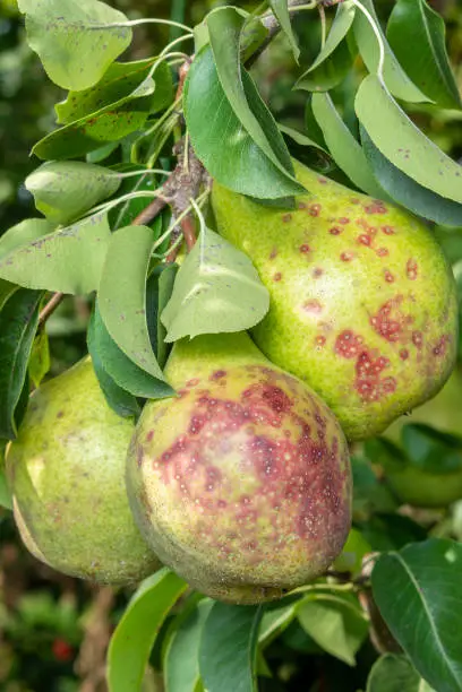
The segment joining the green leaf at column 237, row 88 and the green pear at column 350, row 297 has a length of 7.9 cm.
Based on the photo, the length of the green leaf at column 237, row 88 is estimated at 6.1 cm.
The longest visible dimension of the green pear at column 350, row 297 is 10.1 cm.
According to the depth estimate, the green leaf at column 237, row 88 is 47.3 cm from the camera.
